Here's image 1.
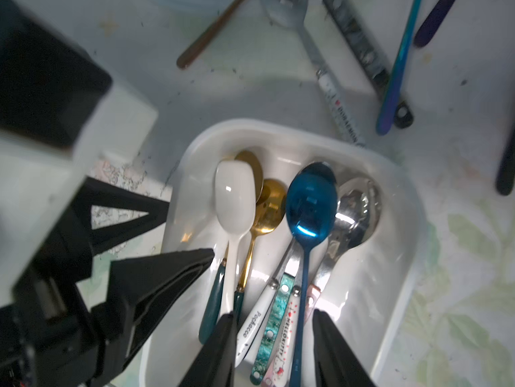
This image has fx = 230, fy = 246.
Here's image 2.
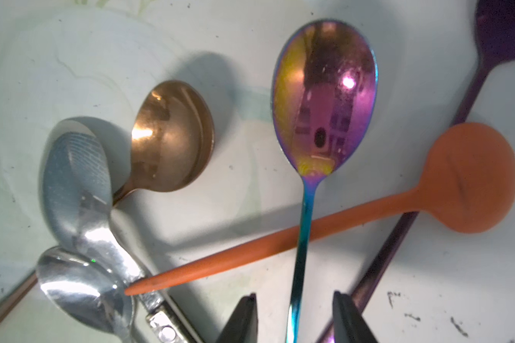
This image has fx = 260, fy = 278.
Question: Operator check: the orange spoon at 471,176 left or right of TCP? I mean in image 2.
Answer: right

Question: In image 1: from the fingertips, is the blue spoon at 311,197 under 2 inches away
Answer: No.

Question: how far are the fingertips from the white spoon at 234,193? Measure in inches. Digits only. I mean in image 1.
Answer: 3.9

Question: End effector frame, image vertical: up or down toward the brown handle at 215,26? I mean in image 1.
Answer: up

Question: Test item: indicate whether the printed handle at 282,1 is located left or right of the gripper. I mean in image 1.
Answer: right

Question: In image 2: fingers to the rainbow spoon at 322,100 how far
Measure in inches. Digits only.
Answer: 2.8

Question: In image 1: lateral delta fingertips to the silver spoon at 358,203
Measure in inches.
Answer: right by 2.9

